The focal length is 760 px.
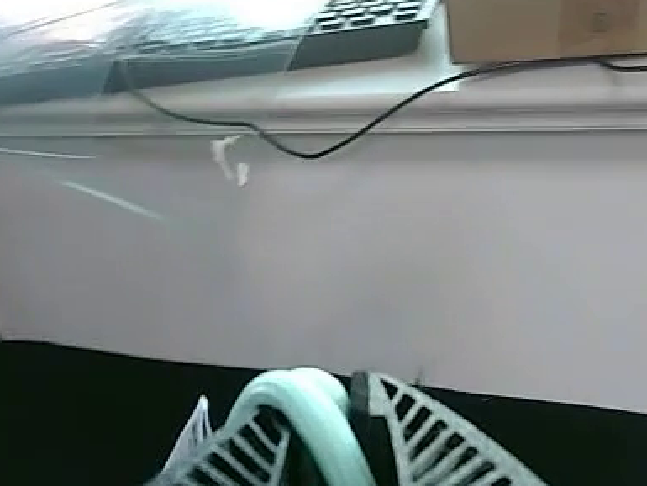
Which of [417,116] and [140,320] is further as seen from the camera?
[140,320]

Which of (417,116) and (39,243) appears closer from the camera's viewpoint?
(417,116)

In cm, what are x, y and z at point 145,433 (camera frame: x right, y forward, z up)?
(-15.9, 69.6, -17.1)

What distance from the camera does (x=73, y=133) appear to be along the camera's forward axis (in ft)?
1.853

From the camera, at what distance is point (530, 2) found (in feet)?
1.347

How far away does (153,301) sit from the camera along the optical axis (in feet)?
2.205

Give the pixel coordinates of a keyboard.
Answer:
(350, 12)

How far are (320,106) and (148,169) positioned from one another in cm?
15.6

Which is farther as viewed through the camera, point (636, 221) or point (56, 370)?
point (56, 370)

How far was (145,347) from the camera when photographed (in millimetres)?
716

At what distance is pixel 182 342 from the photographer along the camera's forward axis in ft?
2.269

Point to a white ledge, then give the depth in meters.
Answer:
(520, 101), 0.425 meters

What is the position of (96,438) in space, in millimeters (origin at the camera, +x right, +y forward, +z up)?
(-209, 725, -181)

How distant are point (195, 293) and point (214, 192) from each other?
4.66 inches

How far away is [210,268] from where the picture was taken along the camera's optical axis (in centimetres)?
62.0

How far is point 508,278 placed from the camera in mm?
522

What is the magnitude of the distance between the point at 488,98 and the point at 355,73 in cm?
9.4

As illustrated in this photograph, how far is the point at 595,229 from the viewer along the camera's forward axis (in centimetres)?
47.2

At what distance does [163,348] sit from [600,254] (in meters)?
0.407
